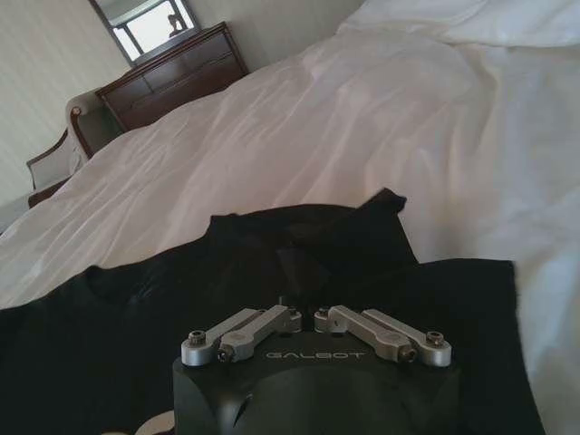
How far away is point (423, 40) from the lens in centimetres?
68.9

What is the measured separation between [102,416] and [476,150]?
34.7 centimetres

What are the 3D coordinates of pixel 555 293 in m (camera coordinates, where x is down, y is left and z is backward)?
(0.037, -0.136, -0.179)

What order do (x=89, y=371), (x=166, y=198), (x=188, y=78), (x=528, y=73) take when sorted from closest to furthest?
(x=89, y=371) < (x=528, y=73) < (x=166, y=198) < (x=188, y=78)

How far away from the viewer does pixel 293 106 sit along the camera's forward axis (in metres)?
0.660

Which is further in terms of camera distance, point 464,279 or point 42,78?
point 42,78

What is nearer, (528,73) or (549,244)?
(549,244)

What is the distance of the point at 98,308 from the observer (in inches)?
13.77

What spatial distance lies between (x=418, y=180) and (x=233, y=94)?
0.910 metres

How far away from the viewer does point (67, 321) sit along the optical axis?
13.82 inches

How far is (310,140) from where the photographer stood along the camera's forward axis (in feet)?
1.642

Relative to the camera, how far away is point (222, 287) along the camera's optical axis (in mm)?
299

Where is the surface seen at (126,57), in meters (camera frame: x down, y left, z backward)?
(-1.381, 1.352, -2.985)

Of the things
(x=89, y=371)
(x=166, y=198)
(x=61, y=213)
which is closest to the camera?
(x=89, y=371)

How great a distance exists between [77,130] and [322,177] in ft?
9.170

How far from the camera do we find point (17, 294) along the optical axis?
526 mm

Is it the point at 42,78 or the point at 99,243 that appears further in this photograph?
the point at 42,78

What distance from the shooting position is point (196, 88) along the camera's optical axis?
2.777 meters

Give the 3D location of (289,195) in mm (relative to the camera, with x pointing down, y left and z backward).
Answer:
(-28, -4, -399)

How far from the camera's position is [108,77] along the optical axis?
309.7 cm

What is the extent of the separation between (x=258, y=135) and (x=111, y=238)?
28.0cm

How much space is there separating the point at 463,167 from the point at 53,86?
3.730 metres

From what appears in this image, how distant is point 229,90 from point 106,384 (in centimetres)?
116.4
